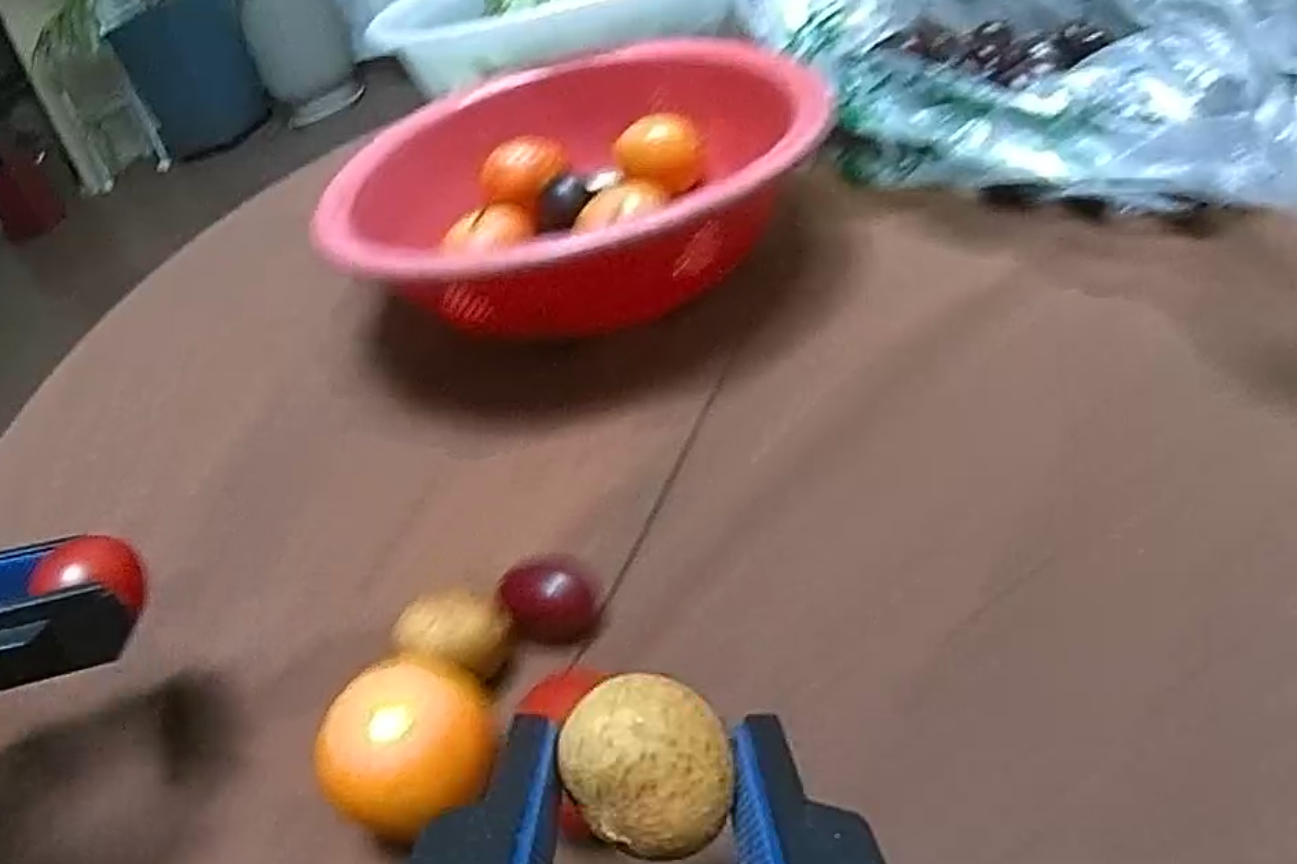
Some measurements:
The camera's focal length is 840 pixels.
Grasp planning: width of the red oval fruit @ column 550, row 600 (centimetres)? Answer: ~2.1 cm.
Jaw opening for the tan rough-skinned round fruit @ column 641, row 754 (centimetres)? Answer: ~2.3 cm.
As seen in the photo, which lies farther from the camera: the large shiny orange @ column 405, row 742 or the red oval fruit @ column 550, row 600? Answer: The red oval fruit.
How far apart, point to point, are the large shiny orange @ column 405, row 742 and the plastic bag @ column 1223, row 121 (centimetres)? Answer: ~28.2 cm.
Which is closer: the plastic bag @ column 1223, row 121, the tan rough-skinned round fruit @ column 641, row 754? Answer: The tan rough-skinned round fruit.
